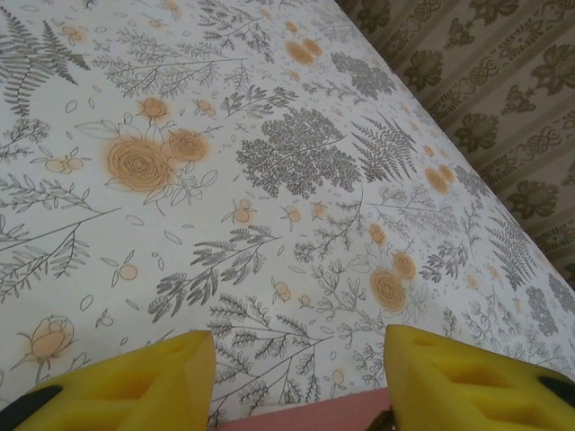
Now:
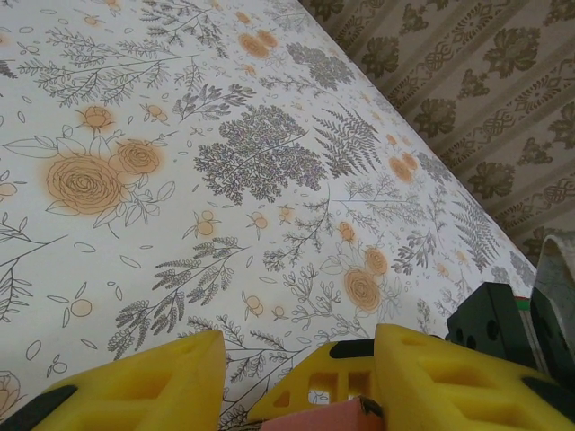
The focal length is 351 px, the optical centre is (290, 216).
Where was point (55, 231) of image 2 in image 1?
[111, 203]
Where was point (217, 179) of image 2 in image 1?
[257, 172]
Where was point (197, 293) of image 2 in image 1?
[230, 273]
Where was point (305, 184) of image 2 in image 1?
[339, 185]
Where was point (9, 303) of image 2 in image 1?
[70, 259]
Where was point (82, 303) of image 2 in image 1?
[129, 268]
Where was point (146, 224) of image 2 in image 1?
[190, 206]
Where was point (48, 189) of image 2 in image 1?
[108, 167]
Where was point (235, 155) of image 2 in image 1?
[275, 152]
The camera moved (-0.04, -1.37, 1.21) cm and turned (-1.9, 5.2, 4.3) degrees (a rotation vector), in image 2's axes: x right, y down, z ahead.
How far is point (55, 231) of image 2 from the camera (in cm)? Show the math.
In image 1: (111, 203)
Lens distortion: small
With the camera's turn undone = (111, 203) rotated by (1.9, -5.2, -4.3) degrees = (68, 206)
Shift in y = 206 - 231 = -25 px
Pixels from centre = 206 - 216 = -10 px
Depth = (focal length * move down - pixels from centre * move ahead) / shift = (351 * (-1.37) - (-10) * 1.21) / (-25) = (-480.87 - (-12.1)) / (-25) = -468.77 / (-25) = 18.8 cm
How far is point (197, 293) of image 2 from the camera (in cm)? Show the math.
In image 1: (230, 273)
Lens distortion: small
With the camera's turn undone = (230, 273) rotated by (1.9, -5.2, -4.3) degrees = (201, 268)
Shift in y = 268 - 293 = -25 px
Pixels from centre = 268 - 216 = 52 px
Depth = (focal length * move down - pixels from centre * move ahead) / shift = (351 * (-1.37) - 52 * 1.21) / (-25) = (-480.87 - 62.92) / (-25) = -543.79 / (-25) = 21.8 cm
